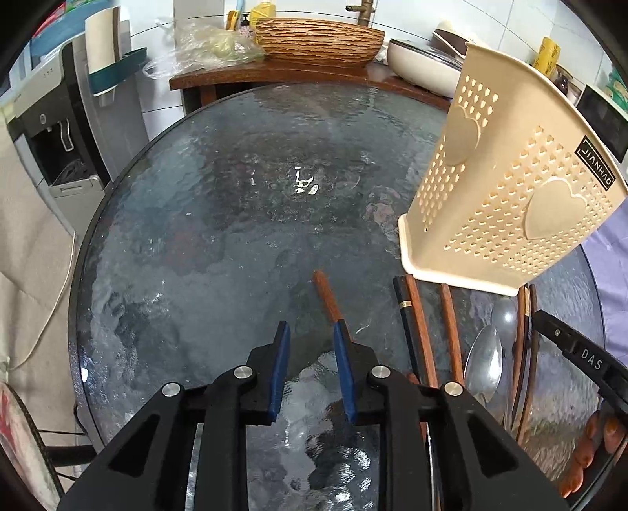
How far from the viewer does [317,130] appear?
10.62 inches

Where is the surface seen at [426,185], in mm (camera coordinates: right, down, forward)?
(79, -55, 149)

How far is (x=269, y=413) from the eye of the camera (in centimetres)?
6.2

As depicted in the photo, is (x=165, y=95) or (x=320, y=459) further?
(x=165, y=95)

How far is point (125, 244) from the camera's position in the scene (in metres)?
0.156

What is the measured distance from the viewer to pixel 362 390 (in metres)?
0.070

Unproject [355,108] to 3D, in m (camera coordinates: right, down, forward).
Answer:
(0.070, -0.257, 0.332)

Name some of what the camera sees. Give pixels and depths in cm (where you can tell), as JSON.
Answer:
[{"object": "water dispenser", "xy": [59, 130]}, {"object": "woven basket", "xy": [318, 37]}, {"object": "brown chopstick", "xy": [326, 295], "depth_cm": 14.8}, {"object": "glass table", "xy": [204, 244]}, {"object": "clear spoon", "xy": [504, 314]}, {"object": "cream utensil holder", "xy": [506, 177], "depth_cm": 8.0}]

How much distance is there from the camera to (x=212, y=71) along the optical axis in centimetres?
43.0

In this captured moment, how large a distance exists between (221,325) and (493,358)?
183mm

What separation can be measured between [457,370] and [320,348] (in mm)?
93

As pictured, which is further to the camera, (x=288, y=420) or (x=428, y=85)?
(x=428, y=85)

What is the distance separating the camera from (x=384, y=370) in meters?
0.076

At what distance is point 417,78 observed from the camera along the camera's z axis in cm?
46.5

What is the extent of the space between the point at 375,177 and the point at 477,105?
15.2cm

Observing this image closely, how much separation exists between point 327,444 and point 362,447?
20 mm

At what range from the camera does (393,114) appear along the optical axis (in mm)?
344

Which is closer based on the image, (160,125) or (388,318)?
(388,318)
